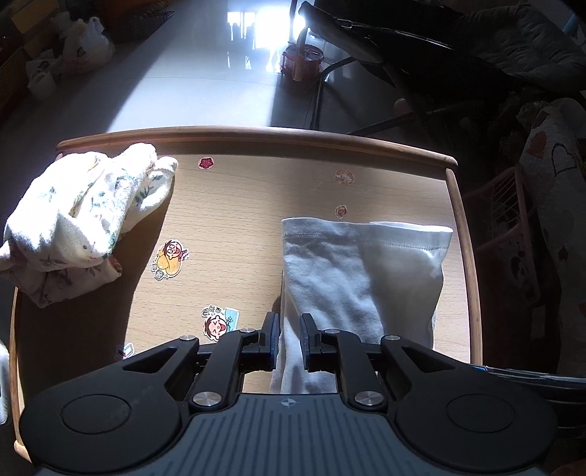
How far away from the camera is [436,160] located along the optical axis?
10.83 inches

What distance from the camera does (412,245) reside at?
0.185m

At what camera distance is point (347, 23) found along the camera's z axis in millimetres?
393

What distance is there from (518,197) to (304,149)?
0.561 metres

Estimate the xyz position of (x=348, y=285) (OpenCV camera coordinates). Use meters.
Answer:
(0.040, 0.028, 0.192)

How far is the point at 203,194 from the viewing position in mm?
230

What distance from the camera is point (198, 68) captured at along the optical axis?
0.943 meters

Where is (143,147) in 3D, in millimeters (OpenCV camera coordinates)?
(-130, -87, 201)

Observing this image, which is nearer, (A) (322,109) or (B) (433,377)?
(B) (433,377)

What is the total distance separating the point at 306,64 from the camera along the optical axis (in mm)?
905

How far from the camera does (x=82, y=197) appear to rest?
0.523ft

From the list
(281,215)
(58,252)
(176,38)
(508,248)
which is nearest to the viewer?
(58,252)

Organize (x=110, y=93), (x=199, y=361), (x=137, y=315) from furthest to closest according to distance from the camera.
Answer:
1. (x=110, y=93)
2. (x=137, y=315)
3. (x=199, y=361)

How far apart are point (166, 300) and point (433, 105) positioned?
2.373ft

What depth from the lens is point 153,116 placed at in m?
0.820

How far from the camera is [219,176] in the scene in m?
0.239

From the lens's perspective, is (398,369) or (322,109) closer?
(398,369)

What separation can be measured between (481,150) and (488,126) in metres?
0.129

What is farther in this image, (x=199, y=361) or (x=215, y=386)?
(x=199, y=361)

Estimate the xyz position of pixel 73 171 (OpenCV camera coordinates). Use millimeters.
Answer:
(-187, -65, 171)

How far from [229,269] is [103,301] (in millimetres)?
115

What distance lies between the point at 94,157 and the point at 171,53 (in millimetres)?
1223

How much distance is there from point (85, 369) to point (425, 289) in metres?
0.282
